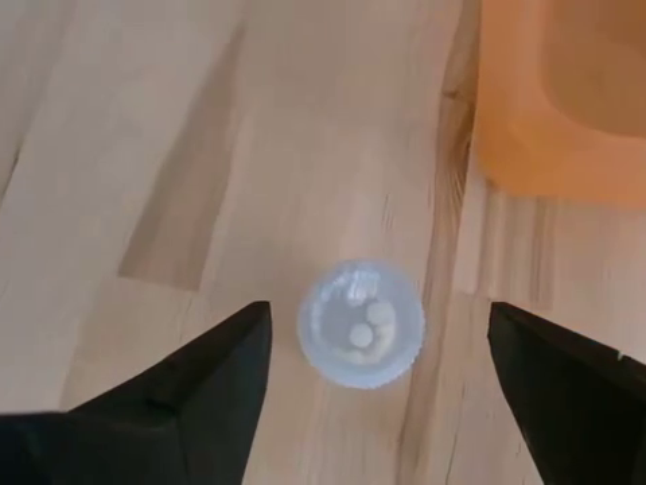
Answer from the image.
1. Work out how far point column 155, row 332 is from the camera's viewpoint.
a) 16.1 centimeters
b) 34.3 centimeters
a) 16.1 centimeters
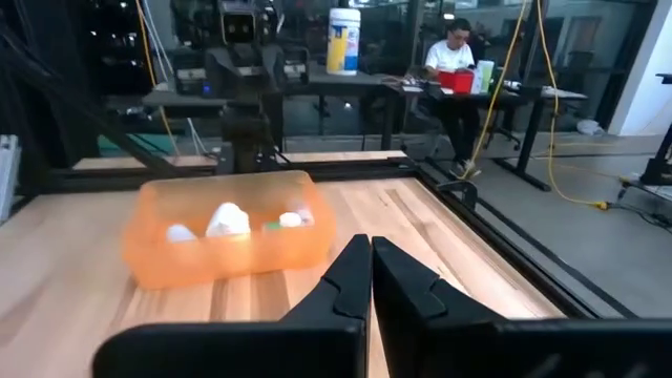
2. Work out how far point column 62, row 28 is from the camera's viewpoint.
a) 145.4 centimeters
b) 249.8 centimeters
b) 249.8 centimeters
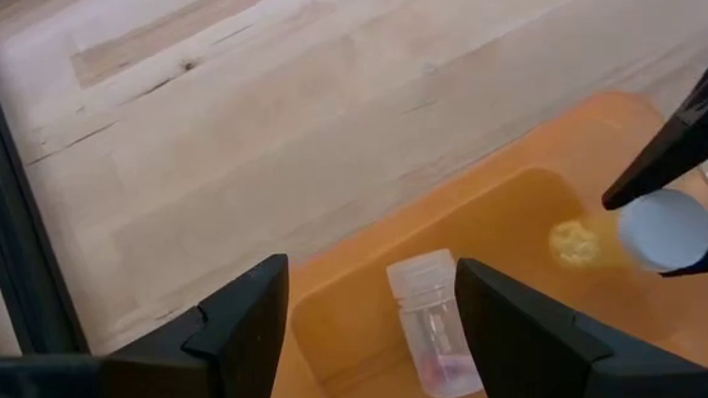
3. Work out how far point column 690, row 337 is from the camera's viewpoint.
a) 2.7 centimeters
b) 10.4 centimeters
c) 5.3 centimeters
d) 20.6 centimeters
d) 20.6 centimeters
